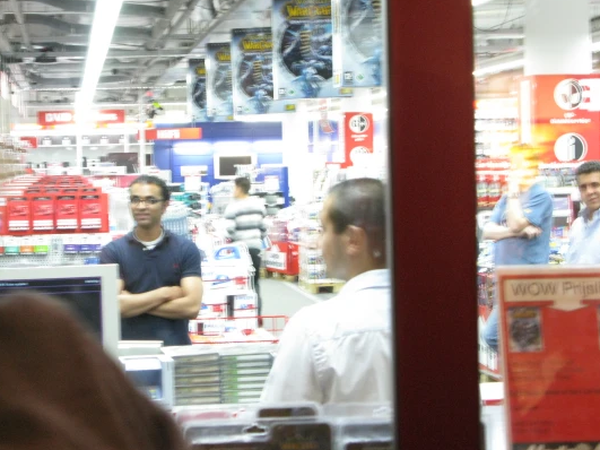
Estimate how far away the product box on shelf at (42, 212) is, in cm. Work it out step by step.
Opposite edges: (42, 191), (43, 233)
Actual span ≈ 29.2 cm
Apparent span = √((43 - 42)² + (233 - 191)²) = 42 px
Focal length ≈ 930 px
Depth = focal length · actual span / apparent span = 930 · 29.2 / 42 = 646.6 cm
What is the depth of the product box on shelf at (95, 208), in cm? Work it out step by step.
Opposite edges: (95, 189), (95, 232)
Actual span ≈ 31.7 cm
Apparent span = 232 - 189 = 43 px
Depth = focal length · actual span / apparent span = 930 · 31.7 / 43 = 685.6 cm
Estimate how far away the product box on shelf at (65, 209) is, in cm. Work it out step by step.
Opposite edges: (66, 190), (67, 233)
Actual span ≈ 30.7 cm
Apparent span = √((67 - 66)² + (233 - 190)²) = 43 px
Depth = focal length · actual span / apparent span = 930 · 30.7 / 43 = 664.0 cm
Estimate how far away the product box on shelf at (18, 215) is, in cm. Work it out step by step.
Opposite edges: (17, 196), (19, 234)
Actual span ≈ 27.2 cm
Apparent span = √((19 - 17)² + (234 - 196)²) = 38 px
Depth = focal length · actual span / apparent span = 930 · 27.2 / 38 = 665.7 cm
